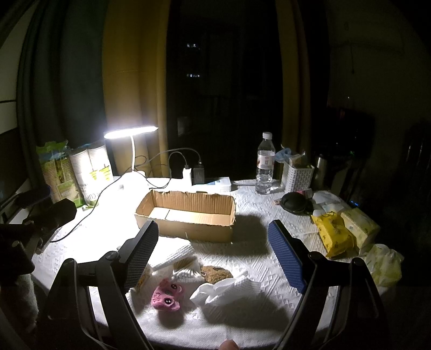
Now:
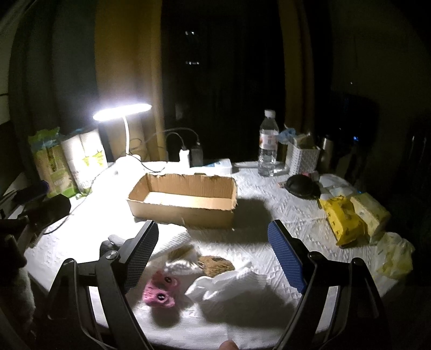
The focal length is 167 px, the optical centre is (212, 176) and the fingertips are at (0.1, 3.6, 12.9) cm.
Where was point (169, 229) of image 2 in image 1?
[175, 242]
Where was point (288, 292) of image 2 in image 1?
[280, 298]
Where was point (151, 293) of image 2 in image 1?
[159, 298]
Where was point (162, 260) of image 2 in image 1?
[168, 269]
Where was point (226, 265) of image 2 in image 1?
[226, 273]
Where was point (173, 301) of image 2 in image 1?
[178, 305]
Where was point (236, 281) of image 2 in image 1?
[234, 287]
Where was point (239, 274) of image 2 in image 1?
[236, 281]
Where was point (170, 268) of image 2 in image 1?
[176, 276]
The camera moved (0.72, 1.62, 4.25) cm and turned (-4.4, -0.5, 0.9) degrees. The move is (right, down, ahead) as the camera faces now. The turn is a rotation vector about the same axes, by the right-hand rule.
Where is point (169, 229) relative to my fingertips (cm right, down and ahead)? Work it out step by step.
In image 1: (175, 242)
Lens distortion: small
Corrected for the turn = (175, 242) rotated by (4.4, 0.5, -0.9) degrees = (178, 228)
Disparity in x = 178 - 169 = 9 px, too small to triangulate
Depth by eye ≈ 29.9 cm
Right of the camera ≈ -8.2 cm
Down from the camera ≈ 10.0 cm
From the fingertips = (right, down, depth) - fingertips = (-8.2, 10.0, 29.9) - (0.1, 3.6, 12.9) = (-8.3, 6.4, 17.0) cm
Between the fingers? no
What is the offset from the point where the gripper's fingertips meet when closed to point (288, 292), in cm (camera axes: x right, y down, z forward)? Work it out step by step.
In image 1: (280, 298)
Lens distortion: too large to triangulate
Depth by eye ≈ 22.2 cm
Right of the camera ≈ 13.5 cm
Down from the camera ≈ 20.6 cm
From the fingertips = (right, down, depth) - fingertips = (13.5, 20.6, 22.2) - (0.1, 3.6, 12.9) = (13.4, 17.0, 9.3) cm
Between the fingers? no
